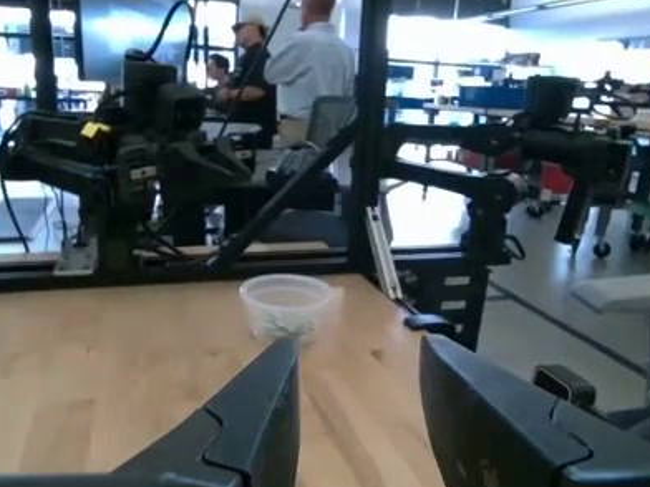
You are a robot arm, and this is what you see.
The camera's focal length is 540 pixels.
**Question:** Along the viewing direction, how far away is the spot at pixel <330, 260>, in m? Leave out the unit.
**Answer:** 0.844

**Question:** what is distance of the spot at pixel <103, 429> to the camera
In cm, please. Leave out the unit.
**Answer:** 42.4

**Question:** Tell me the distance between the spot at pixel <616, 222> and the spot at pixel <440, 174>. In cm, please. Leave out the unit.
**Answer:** 413.8

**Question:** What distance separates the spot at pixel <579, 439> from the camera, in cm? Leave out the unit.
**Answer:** 6.4

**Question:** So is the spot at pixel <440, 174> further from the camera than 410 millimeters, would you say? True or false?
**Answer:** true

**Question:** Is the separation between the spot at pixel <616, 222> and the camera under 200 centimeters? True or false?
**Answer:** false

